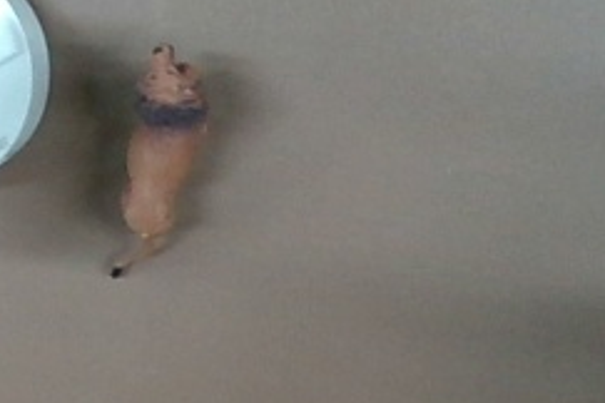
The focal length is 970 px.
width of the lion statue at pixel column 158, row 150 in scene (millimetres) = 31
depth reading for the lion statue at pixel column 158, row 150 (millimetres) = 442
